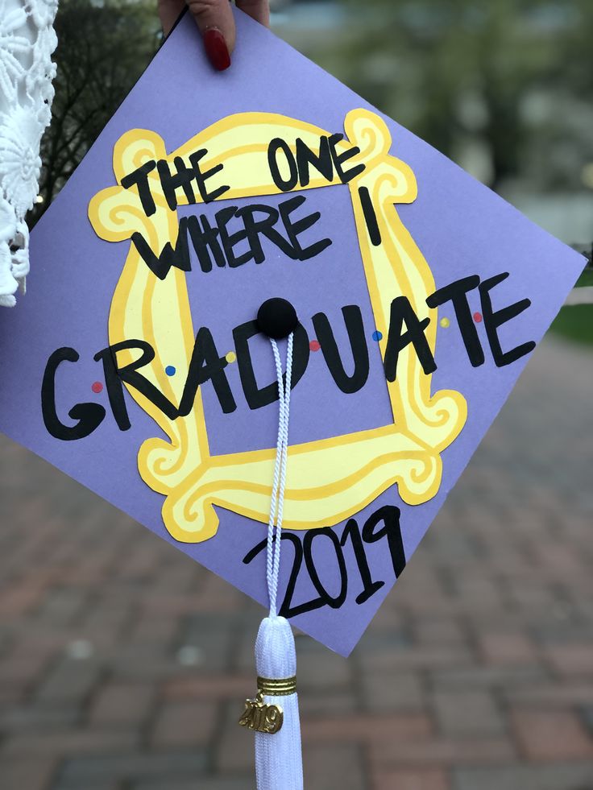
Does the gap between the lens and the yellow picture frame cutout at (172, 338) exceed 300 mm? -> Yes.
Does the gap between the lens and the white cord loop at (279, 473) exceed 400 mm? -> Yes.
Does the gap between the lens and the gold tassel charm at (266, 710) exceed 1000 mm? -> No.
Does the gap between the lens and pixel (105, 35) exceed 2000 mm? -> No.
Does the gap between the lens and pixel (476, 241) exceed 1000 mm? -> No.
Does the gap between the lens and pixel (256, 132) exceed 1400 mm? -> No.
